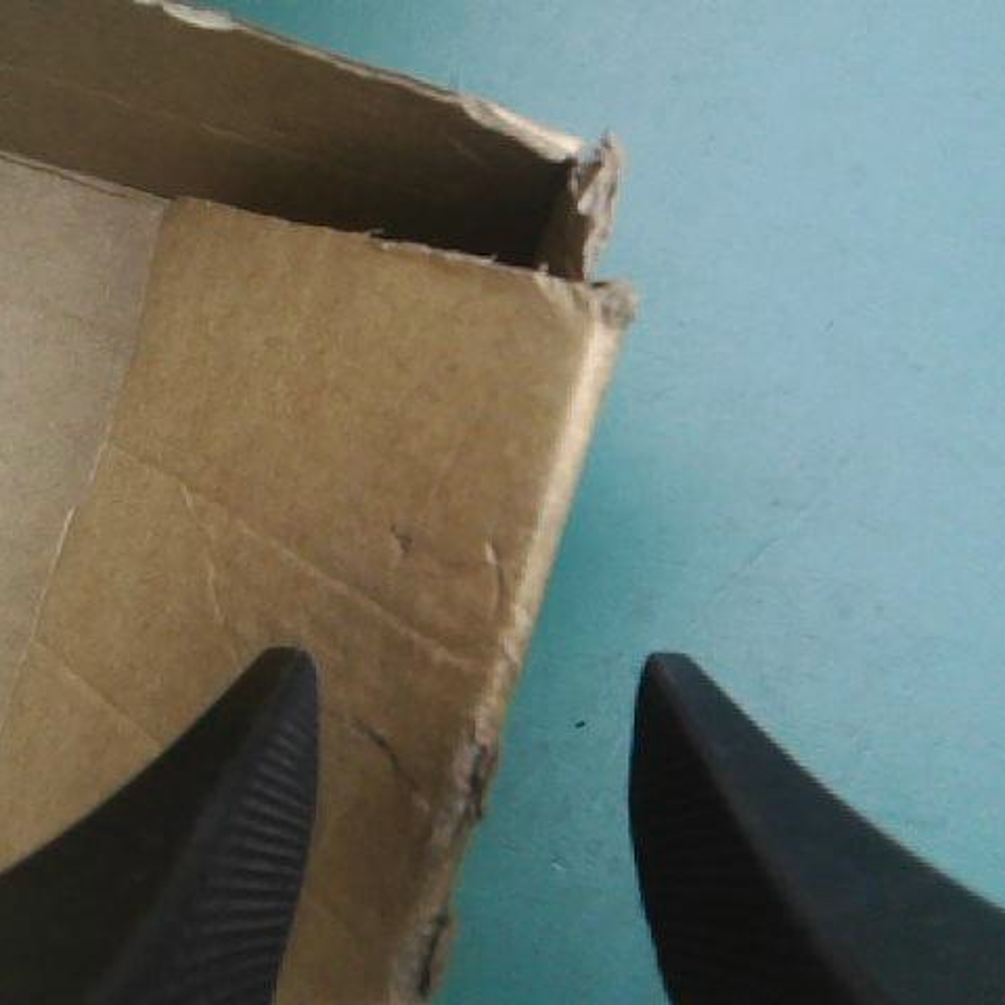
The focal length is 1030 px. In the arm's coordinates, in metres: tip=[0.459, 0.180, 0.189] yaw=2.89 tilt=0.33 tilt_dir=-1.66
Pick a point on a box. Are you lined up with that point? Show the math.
Box: pixel (300, 365)
Spot straight below the gripper: (474, 725)
Error right in the picture ≈ -0.028 m
Error up in the picture ≈ 0.044 m
Picture right, in the arm's axes = (cos(yaw), sin(yaw)) = (cos(2.89), sin(2.89)) = (-0.969, 0.249)
Picture up, in the arm's axes = (-sin(yaw), cos(yaw)) = (-0.249, -0.969)
Move = error right · picture right + error up · picture up = -0.028 · (-0.969, 0.249) + 0.044 · (-0.249, -0.969) = (0.016, -0.050) m
Goal = tip + move = (0.459, 0.180) + (0.016, -0.050) = (0.475, 0.130) m
Distance to move = √(0.016² + (-0.050)²) = 0.052 m
Lined up (within 0.02 m)? 0.052 ≥ 0.02, so no
